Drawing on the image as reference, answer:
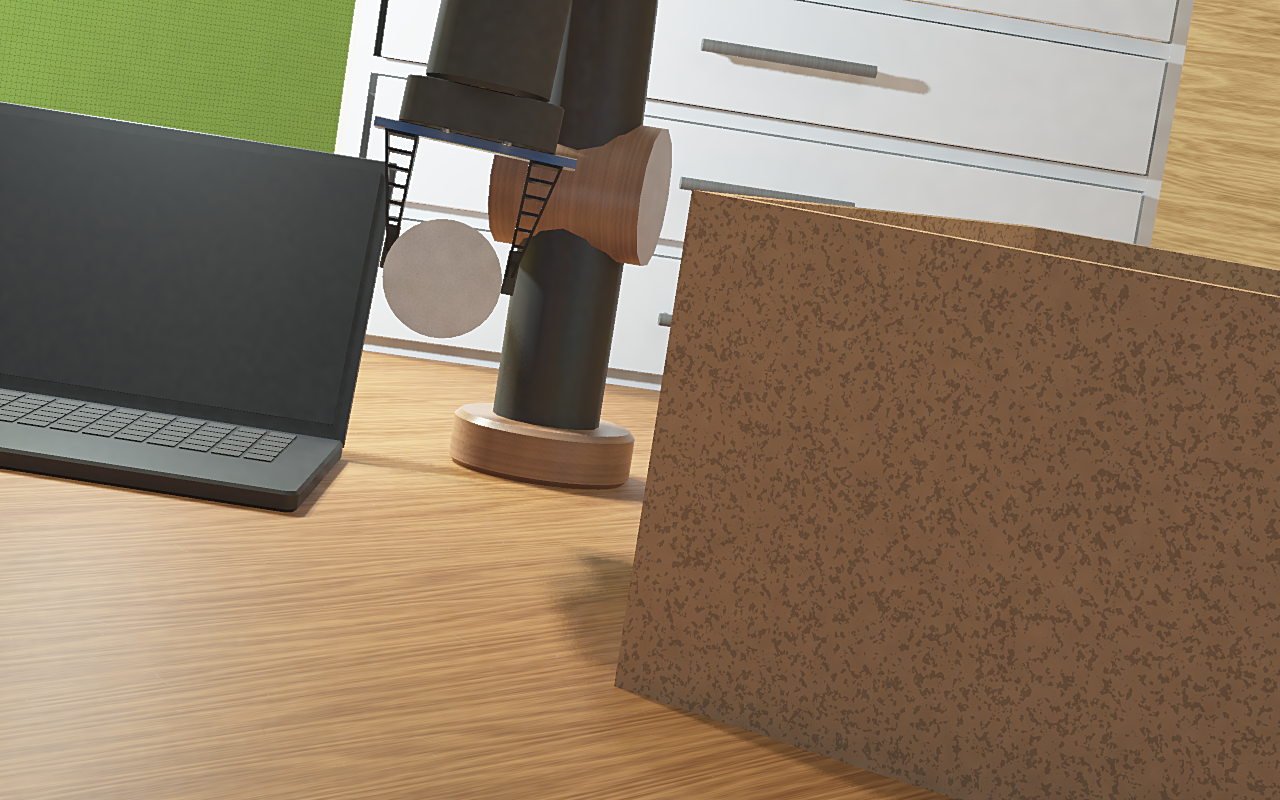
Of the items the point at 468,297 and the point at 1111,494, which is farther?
the point at 468,297

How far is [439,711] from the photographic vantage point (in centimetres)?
104.9

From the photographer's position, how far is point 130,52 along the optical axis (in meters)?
4.102

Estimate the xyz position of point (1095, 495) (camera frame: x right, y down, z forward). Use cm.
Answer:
(17.5, 3.7, 100.0)

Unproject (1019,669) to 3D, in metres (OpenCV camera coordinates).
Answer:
(0.149, 0.106, 1.020)

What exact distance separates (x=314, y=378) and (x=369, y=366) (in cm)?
48.5

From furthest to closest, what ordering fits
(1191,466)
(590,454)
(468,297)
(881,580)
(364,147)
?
1. (364,147)
2. (590,454)
3. (468,297)
4. (881,580)
5. (1191,466)

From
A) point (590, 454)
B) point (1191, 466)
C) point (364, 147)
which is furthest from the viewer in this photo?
point (364, 147)

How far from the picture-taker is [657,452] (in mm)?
1126

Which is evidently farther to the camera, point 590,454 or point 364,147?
point 364,147

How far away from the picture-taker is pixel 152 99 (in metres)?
4.158

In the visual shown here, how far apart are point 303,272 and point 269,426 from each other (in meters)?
0.107

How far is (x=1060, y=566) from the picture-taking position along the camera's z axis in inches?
39.72

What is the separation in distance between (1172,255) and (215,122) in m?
3.162

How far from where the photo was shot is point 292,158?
5.578ft

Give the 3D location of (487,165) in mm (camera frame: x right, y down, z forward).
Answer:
(-130, -201, 2222)

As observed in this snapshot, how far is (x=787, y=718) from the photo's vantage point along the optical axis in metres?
1.086

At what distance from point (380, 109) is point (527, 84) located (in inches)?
32.78

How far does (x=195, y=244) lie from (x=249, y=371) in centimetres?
9.5

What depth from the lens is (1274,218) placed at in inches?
148.82

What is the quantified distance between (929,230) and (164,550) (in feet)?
1.332

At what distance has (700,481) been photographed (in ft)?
3.648
